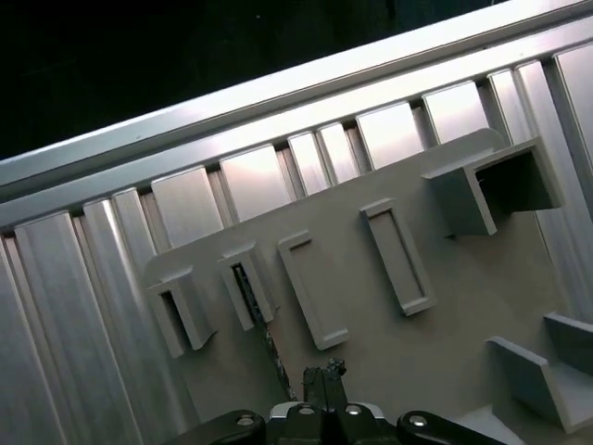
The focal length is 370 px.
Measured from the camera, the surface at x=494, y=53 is 8 in away.
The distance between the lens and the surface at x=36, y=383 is 8 in.
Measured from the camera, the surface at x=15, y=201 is 8 in away.
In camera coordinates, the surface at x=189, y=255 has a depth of 8 in.
